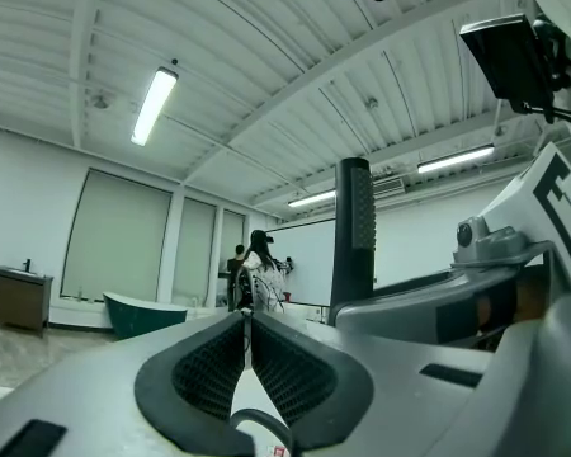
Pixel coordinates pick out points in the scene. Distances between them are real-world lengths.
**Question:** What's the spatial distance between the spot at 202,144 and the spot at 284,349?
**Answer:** Approximately 9.2 ft.

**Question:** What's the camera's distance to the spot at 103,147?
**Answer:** It's about 6.1 ft away.

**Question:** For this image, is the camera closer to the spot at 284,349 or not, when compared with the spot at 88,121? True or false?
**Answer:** true

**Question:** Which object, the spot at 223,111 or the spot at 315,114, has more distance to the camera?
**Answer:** The spot at 315,114 is farther.

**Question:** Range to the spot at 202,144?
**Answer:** 7.6 ft from the camera.

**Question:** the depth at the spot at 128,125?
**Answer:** It's 5.5 ft away.

